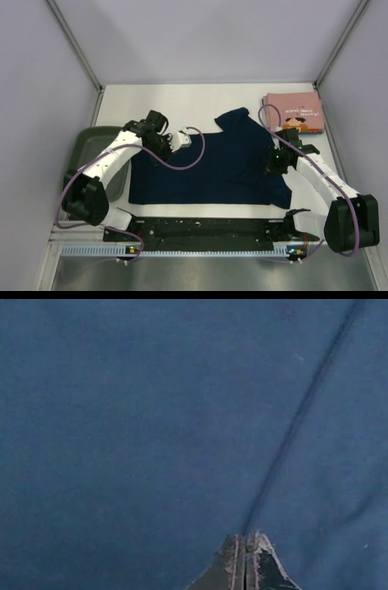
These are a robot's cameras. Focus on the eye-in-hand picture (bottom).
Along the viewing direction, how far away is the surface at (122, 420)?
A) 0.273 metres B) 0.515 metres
A
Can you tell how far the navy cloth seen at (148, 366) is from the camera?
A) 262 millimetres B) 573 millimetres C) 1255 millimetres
A
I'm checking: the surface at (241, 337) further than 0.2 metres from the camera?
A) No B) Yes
B
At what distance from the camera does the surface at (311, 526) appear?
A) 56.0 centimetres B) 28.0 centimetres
B
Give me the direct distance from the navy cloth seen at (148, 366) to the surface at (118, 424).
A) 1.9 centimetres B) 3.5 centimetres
B
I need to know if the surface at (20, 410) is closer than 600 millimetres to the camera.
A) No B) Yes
B
